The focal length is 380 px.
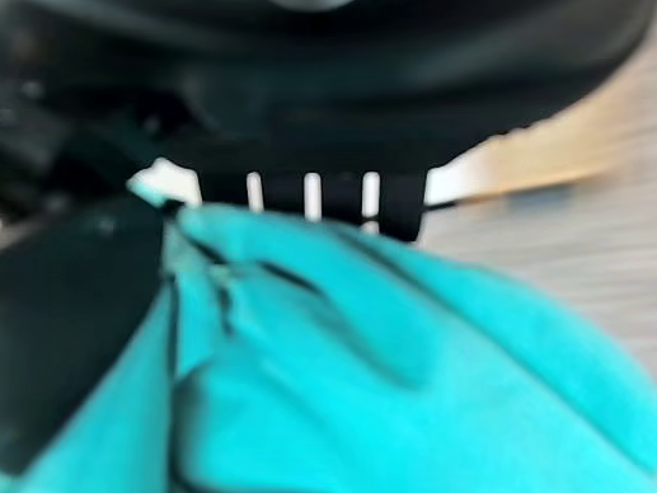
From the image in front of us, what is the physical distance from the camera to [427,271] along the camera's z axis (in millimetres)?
109

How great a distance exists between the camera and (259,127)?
7.3 centimetres

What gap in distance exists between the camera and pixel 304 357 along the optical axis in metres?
0.09

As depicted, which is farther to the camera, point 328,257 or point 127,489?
point 328,257

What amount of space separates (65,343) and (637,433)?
0.432 ft

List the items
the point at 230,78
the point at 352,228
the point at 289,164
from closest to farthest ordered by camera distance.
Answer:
the point at 230,78 < the point at 289,164 < the point at 352,228

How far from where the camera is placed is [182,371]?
0.09 meters

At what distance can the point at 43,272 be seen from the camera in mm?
64

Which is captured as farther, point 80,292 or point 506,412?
point 506,412

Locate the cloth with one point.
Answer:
[413, 405]

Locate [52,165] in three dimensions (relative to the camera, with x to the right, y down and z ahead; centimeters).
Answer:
(-4.8, -1.4, 6.8)

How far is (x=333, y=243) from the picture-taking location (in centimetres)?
10.6

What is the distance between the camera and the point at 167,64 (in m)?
0.06

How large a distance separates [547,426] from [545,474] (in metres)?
0.01

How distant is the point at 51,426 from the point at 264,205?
0.246 ft

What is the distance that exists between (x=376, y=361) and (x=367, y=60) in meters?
0.07

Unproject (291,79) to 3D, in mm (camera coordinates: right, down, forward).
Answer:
(-6, -27, 63)

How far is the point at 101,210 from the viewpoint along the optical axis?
0.07 m
